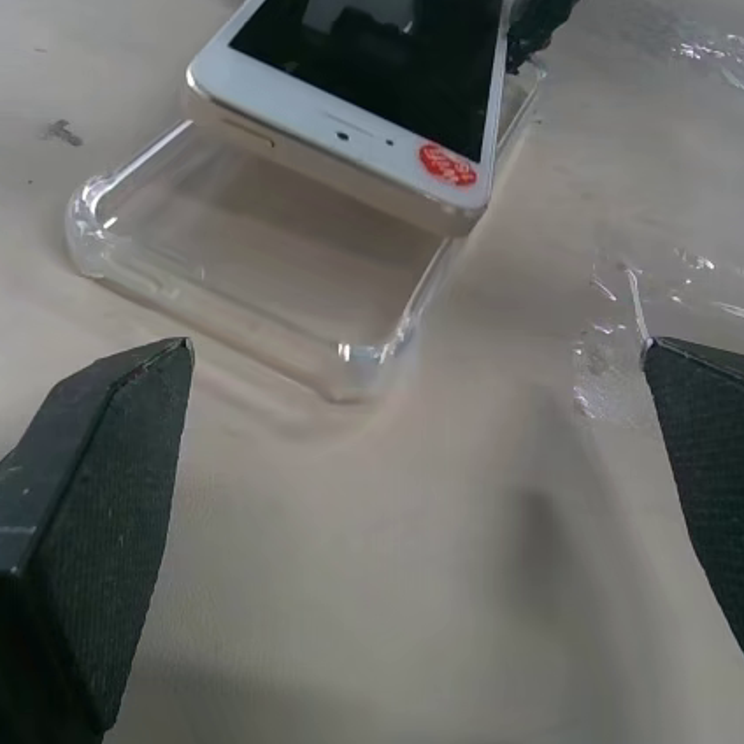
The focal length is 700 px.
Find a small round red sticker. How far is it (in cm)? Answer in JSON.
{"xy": [450, 169], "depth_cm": 12.4}
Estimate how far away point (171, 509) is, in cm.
9.3
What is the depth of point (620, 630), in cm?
9.8
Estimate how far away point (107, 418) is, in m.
0.071
